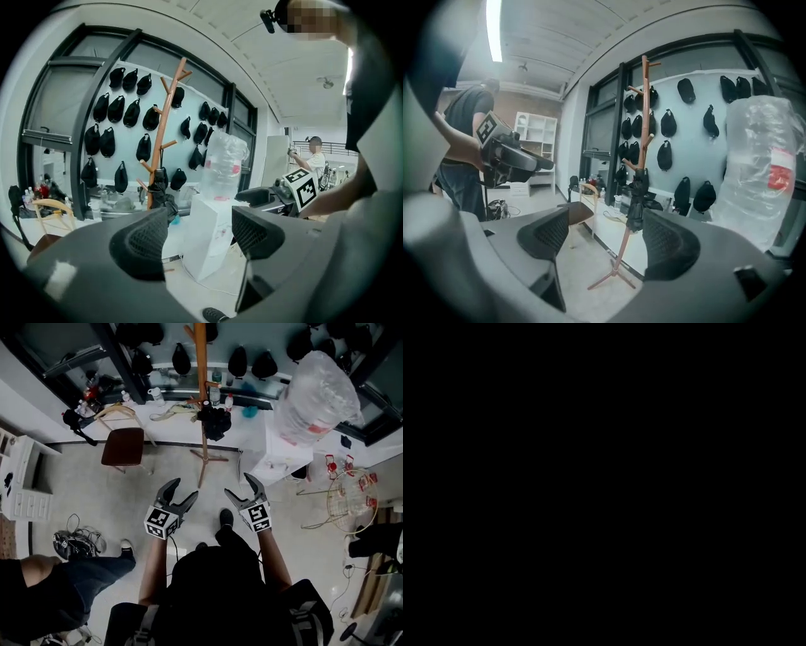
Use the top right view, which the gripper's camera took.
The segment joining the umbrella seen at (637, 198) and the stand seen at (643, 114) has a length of 39 centimetres.
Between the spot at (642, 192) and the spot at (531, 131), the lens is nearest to the spot at (642, 192).
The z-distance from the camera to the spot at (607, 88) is 165 centimetres.
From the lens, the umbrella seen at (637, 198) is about 37 centimetres away.
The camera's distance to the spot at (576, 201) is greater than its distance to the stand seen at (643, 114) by 80 centimetres.
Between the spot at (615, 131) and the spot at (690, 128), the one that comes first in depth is the spot at (690, 128).
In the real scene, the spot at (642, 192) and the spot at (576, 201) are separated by 110 centimetres, point to point.
